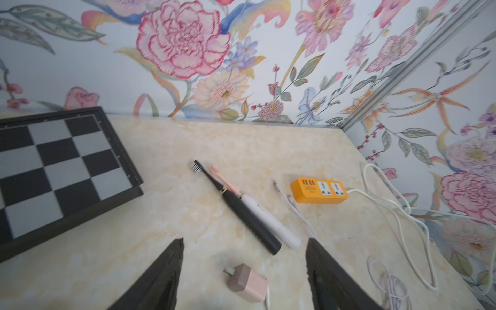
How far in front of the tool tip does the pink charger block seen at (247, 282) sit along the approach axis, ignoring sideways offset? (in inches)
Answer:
2.8 in.
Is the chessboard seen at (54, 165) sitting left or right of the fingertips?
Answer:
The answer is left.
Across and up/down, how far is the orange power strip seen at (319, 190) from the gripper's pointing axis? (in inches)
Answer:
The sideways and vertical offset from the gripper's axis to the orange power strip seen at (319, 190) is 7.0 in right and 7.2 in down.
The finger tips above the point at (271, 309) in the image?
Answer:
Yes.
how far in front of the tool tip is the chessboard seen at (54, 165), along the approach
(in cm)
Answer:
The chessboard seen at (54, 165): 12.6 cm.
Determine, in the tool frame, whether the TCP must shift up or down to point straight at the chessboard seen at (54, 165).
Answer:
In gripper coordinates, pointing straight at the chessboard seen at (54, 165) requires the gripper to move down.
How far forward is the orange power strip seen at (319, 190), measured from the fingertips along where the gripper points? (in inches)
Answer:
About 10.8 in.
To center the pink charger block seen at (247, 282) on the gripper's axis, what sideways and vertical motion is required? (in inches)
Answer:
The in-plane displacement from the gripper axis to the pink charger block seen at (247, 282) amounts to 0.1 in right and 6.4 in down.
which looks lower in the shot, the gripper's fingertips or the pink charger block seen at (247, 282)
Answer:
In the shot, the pink charger block seen at (247, 282) appears lower than the gripper's fingertips.
